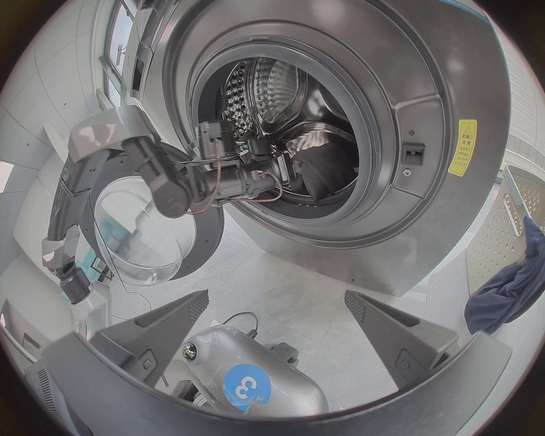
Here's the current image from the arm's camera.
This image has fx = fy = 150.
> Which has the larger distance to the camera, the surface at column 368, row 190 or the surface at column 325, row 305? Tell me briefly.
The surface at column 325, row 305.
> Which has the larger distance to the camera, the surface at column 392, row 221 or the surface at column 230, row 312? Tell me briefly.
The surface at column 230, row 312.
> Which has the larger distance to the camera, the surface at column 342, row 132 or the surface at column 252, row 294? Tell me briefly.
The surface at column 252, row 294.
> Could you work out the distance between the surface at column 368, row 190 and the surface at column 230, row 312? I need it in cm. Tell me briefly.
Close to 66.7 cm.
